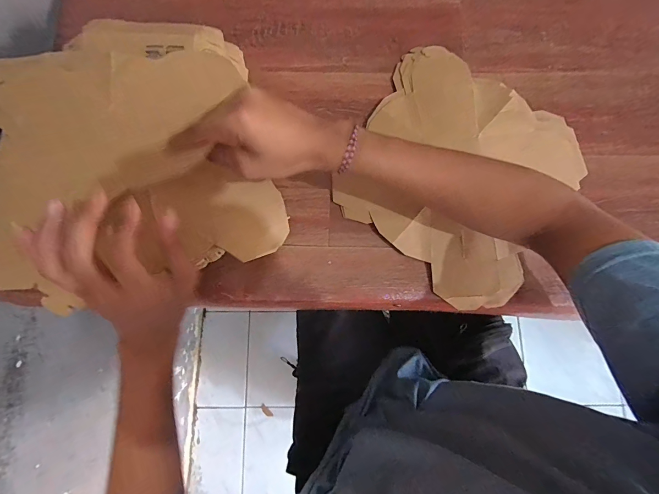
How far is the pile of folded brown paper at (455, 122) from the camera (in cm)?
43.7
